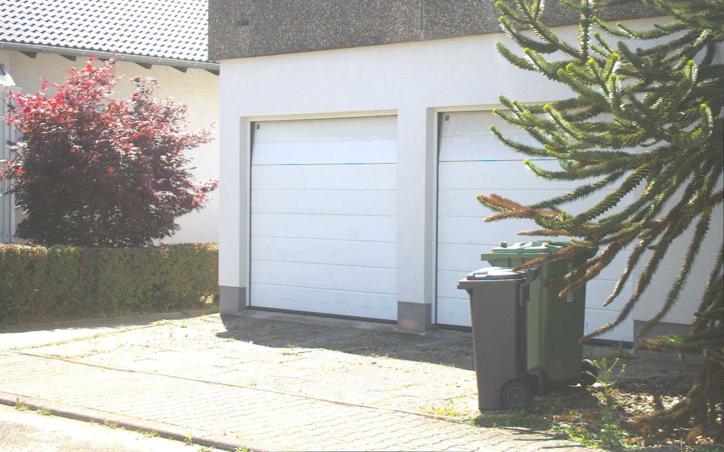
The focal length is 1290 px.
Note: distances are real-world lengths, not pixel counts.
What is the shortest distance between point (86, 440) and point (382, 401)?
222 cm

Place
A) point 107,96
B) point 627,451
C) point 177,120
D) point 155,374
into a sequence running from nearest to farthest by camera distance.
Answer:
point 627,451 < point 155,374 < point 107,96 < point 177,120

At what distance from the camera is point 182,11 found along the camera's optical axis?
2371 centimetres

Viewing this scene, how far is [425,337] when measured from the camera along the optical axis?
1242cm

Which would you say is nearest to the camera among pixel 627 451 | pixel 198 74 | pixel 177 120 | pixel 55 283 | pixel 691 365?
pixel 627 451

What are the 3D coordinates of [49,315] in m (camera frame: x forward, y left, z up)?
(15.43, 3.70, -1.12)

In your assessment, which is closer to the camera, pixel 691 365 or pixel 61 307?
pixel 691 365

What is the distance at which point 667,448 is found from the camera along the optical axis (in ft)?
25.7

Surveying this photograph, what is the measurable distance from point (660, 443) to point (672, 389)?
1747 mm

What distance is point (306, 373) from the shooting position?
10.6 metres

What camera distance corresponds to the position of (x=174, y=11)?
23637 mm

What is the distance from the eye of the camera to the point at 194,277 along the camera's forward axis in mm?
17018

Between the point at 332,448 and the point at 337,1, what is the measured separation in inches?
259

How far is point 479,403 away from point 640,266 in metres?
1.48

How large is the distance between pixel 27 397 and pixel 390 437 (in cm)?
304

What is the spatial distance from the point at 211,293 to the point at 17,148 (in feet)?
11.4

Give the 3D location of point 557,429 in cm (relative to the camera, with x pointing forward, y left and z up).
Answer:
(837, -128, -134)

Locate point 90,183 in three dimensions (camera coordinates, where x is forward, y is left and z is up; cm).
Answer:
(1668, 347, 49)

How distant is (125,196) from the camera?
55.7 ft

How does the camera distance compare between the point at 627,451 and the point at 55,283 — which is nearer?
the point at 627,451

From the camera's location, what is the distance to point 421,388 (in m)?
9.75

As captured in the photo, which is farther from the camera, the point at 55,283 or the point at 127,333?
the point at 55,283

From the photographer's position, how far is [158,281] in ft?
54.2
